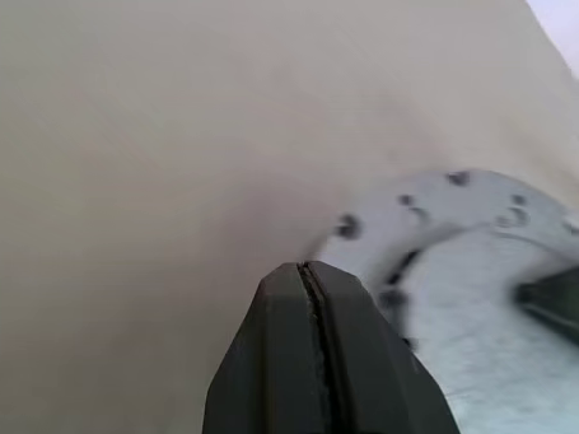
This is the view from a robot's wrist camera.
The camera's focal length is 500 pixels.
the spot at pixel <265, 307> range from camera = 7.2 centimetres
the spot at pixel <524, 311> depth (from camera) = 12.0 centimetres
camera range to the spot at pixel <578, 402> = 11.4 centimetres
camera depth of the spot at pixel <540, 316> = 12.0 centimetres
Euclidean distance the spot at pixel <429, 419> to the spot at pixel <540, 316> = 7.2 centimetres
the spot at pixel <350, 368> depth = 6.3 centimetres
